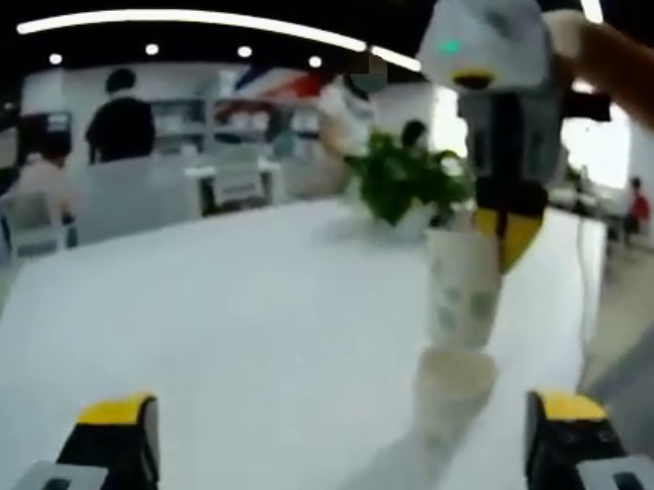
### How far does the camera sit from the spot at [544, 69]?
5.1 inches

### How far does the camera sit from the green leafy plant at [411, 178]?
31.9 inches

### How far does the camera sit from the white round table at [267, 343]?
18.0 inches

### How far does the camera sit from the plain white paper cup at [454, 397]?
8.9 inches

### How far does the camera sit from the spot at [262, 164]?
124.0 inches

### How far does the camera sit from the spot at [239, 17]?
119.8 inches

